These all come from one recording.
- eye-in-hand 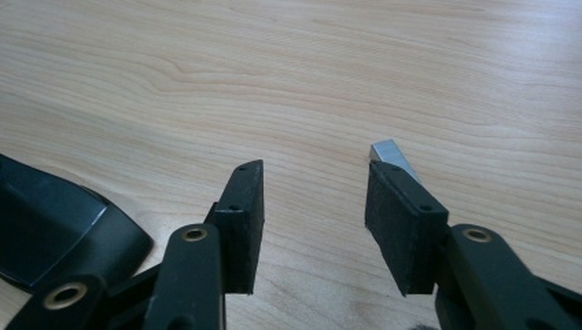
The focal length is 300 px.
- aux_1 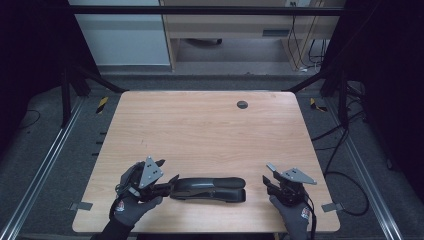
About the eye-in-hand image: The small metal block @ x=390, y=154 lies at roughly 15.8 cm from the camera.
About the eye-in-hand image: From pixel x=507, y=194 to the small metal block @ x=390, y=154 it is 6.1 cm.
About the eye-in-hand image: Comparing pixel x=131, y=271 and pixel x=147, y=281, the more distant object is pixel x=131, y=271.
